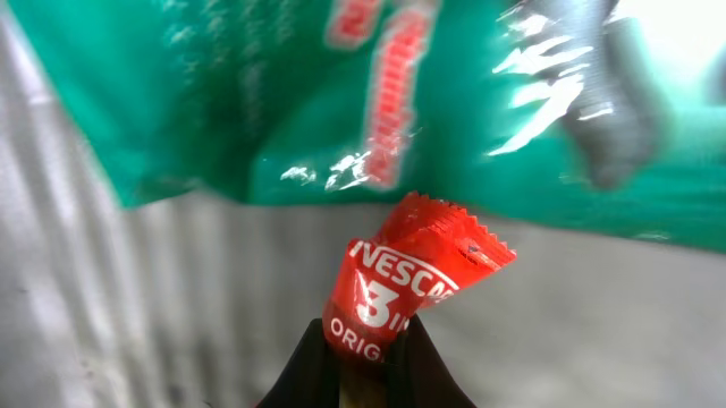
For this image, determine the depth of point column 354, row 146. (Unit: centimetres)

8.3 centimeters

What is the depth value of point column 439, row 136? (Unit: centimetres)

8.1 centimeters

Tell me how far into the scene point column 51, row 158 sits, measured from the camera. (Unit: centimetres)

8.7 centimeters

